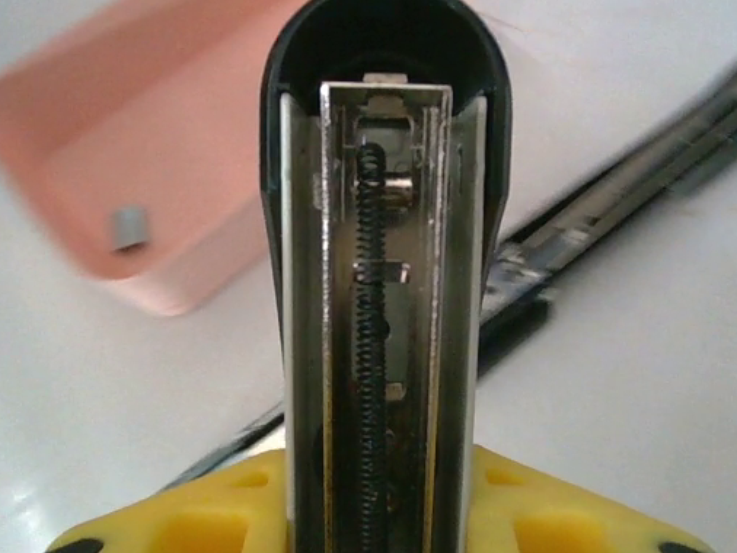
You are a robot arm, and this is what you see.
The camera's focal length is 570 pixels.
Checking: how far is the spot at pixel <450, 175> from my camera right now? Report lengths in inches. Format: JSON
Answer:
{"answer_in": 2.4}
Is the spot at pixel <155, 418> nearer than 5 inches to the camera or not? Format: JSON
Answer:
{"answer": false}
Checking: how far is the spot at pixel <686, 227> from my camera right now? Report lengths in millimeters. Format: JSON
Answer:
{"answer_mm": 220}
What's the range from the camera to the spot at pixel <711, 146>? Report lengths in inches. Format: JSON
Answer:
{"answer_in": 8.2}
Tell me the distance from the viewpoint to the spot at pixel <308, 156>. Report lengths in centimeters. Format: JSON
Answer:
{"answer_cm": 6.1}
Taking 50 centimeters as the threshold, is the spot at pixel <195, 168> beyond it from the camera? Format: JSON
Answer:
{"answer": false}
